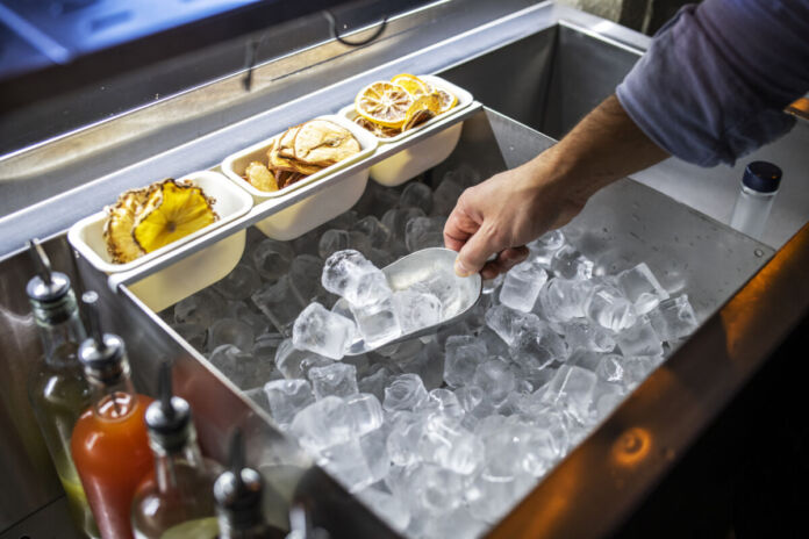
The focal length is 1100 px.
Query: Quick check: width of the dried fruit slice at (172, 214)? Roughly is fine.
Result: 75 mm
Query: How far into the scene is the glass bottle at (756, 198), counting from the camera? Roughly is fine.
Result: 1149 mm
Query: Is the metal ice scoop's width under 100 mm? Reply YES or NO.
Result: YES
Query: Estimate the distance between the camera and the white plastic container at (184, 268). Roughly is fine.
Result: 1004 mm
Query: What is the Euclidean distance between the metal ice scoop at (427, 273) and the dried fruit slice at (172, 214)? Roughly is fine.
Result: 277 mm
